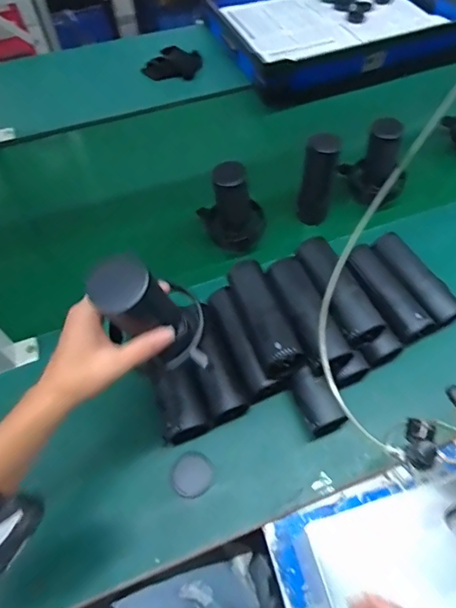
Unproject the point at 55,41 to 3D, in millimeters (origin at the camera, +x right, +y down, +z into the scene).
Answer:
(-973, -1495, 2383)

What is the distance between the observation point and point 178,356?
0.463m

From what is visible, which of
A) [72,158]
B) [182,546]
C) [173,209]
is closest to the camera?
[182,546]

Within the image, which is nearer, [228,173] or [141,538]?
[141,538]

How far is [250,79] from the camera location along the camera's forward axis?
1013mm

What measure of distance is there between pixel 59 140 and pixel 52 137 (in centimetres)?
1.9

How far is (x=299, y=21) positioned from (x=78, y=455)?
116.4 cm

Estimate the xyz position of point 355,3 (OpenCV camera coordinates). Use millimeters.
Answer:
(375, -885, 1191)

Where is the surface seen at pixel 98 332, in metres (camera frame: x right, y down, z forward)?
(-0.116, 0.022, 0.409)

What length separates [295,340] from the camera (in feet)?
1.902

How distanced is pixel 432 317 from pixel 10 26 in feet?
8.543

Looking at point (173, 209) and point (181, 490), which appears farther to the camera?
point (173, 209)

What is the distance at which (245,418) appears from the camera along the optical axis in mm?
624

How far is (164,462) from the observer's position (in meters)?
0.600

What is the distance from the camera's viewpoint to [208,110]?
1046mm

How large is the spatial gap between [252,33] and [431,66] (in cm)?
48.7

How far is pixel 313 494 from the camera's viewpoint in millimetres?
581

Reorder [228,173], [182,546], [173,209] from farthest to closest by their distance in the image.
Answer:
[173,209], [228,173], [182,546]

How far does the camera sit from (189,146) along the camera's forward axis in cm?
111.0

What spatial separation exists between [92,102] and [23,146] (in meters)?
0.457

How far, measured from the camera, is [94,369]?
41.1 cm

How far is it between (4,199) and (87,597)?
877mm

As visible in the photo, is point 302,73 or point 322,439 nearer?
point 322,439
